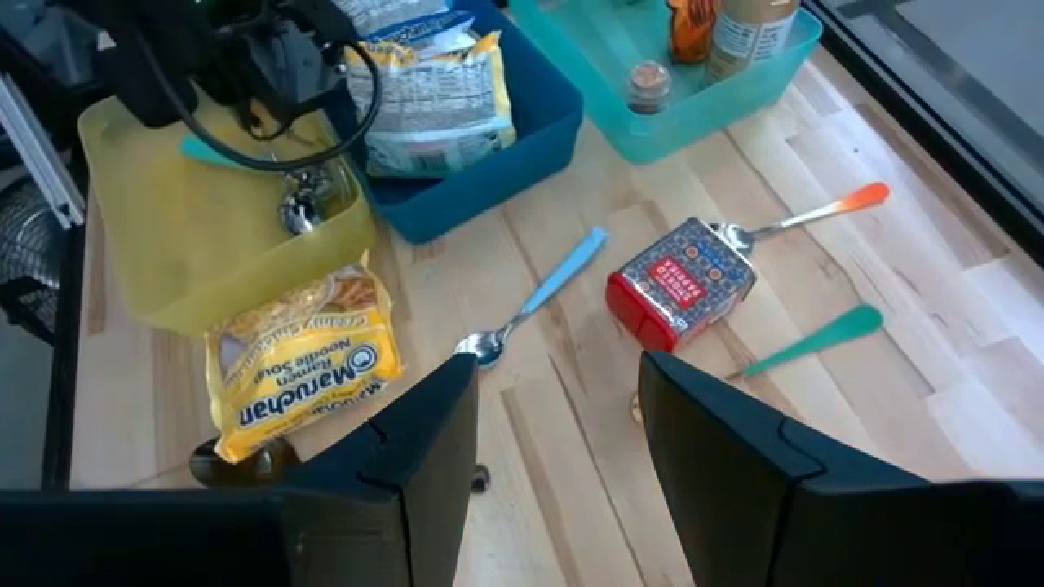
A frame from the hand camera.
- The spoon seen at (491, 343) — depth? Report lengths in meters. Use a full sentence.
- The spoon seen at (491, 343) lies at roughly 0.390 meters from the camera.
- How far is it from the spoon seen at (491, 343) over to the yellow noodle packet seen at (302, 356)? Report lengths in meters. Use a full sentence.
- distance from the spoon seen at (491, 343) to the yellow noodle packet seen at (302, 356) is roughly 0.131 meters
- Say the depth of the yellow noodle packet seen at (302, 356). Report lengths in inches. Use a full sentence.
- The yellow noodle packet seen at (302, 356) appears at a camera distance of 14.3 inches.
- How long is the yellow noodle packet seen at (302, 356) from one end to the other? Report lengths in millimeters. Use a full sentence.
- The estimated length of the yellow noodle packet seen at (302, 356) is 134 millimeters.
